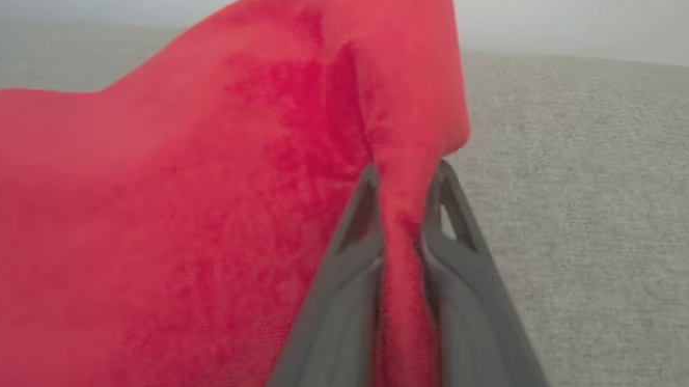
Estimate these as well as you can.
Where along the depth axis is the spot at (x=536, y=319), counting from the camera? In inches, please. About 6.1 inches.
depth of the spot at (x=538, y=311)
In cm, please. About 15.6 centimeters.
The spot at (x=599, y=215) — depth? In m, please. About 0.184 meters.
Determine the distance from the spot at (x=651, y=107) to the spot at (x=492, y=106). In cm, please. About 8.8 centimeters.
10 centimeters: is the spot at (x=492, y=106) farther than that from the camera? Yes.
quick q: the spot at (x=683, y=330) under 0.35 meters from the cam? Yes.
